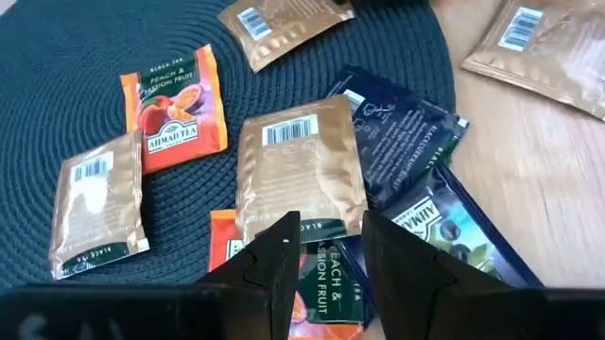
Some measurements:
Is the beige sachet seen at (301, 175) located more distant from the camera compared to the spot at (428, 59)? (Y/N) N
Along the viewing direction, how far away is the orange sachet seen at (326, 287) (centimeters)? 14.1 cm
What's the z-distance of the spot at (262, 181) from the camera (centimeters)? 15.8 cm
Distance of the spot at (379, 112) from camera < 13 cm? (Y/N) N
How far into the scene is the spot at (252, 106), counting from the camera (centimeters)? 19.0 cm
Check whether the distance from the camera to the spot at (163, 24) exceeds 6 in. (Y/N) Y
